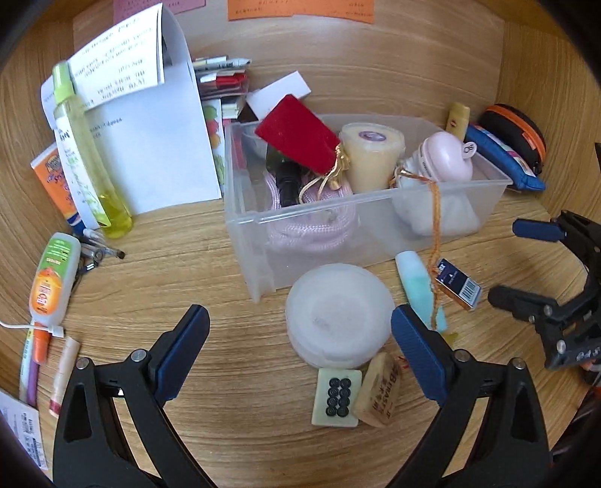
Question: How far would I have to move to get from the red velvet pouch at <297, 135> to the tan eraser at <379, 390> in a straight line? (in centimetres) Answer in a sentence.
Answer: The distance from the red velvet pouch at <297, 135> to the tan eraser at <379, 390> is 18.3cm.

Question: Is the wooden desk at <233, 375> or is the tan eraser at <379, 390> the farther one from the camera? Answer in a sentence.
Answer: Out of the wooden desk at <233, 375> and the tan eraser at <379, 390>, the one further from the camera is the wooden desk.

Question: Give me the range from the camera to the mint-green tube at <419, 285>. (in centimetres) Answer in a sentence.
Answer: From the viewpoint of this photo, the mint-green tube at <419, 285> is 15.0cm away.

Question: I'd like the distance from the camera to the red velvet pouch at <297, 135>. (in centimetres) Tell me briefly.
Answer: The depth of the red velvet pouch at <297, 135> is 17.0cm.

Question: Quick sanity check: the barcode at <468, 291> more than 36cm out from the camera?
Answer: no

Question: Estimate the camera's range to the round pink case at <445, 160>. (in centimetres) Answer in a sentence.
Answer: The z-distance from the camera to the round pink case at <445, 160> is 17.5cm.

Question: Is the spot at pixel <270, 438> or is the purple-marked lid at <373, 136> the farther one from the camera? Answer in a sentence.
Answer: Out of the spot at pixel <270, 438> and the purple-marked lid at <373, 136>, the one further from the camera is the purple-marked lid at <373, 136>.

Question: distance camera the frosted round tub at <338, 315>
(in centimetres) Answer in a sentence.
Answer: In this image, the depth of the frosted round tub at <338, 315> is roughly 12.1cm.

